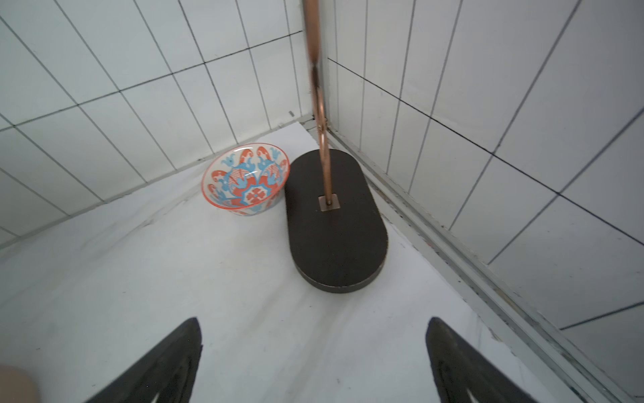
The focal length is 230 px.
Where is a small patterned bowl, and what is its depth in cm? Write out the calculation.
Position in the image: (245, 178)
Edge pixels: (211, 163), (281, 189)
Size in pixels = √((281 - 211)² + (189 - 163)²) = 75 px
Real size ≈ 10.9 cm
Distance from the camera = focal length · real size / size in pixels = 230 · 10.9 / 75 = 33.4 cm
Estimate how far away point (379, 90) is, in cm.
33.6
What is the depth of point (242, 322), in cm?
24.7
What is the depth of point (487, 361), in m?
0.070
